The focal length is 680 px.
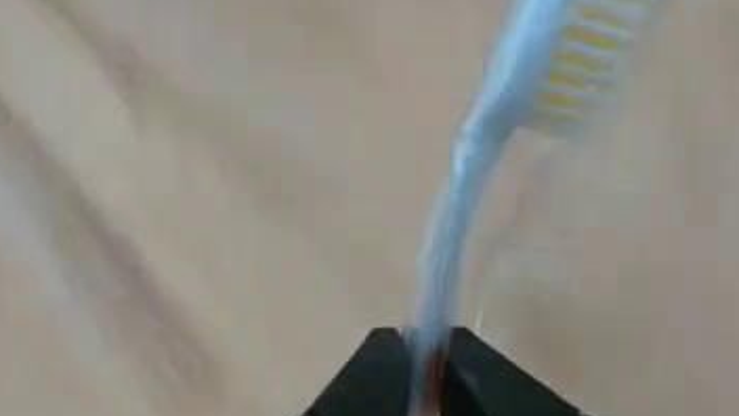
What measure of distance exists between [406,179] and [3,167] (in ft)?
0.521

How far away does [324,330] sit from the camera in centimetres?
19.3

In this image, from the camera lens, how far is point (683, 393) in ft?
0.519

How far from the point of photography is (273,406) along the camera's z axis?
0.195 metres

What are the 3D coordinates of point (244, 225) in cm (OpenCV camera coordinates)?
(-3.9, 0.6, 20.8)

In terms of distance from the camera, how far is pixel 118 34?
239mm

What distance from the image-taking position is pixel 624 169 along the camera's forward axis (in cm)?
17.1

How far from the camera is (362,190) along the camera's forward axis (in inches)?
7.72

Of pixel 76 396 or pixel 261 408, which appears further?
pixel 76 396

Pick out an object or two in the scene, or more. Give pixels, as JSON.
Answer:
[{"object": "toothbrush", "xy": [528, 108]}]

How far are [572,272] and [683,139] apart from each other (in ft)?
0.136

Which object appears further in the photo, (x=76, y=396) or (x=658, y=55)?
(x=76, y=396)

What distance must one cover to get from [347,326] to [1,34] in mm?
184

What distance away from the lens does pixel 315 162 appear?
0.203 meters

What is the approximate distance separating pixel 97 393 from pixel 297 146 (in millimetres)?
106

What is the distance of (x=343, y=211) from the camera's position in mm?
197

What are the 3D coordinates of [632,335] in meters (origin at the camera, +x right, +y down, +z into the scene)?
(0.063, 0.031, 0.164)

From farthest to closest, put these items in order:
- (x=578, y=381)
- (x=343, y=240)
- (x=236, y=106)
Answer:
(x=236, y=106)
(x=343, y=240)
(x=578, y=381)
